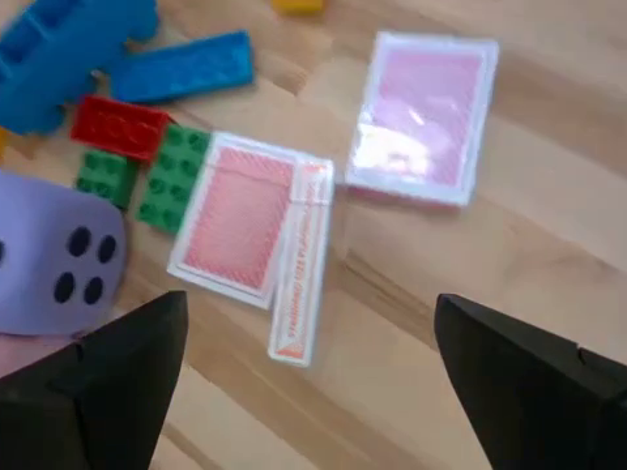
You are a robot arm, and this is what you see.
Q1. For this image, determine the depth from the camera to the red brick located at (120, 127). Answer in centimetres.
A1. The depth is 26.1 cm.

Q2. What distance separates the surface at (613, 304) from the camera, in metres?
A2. Somewhere near 0.229 m.

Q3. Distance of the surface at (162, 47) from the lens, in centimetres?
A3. I'd say 28.7 cm.

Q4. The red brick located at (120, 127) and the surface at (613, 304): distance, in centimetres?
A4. About 29.6 cm, straight-line.

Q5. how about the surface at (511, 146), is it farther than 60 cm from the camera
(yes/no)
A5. no

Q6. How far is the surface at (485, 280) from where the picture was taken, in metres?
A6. That's 0.239 m.

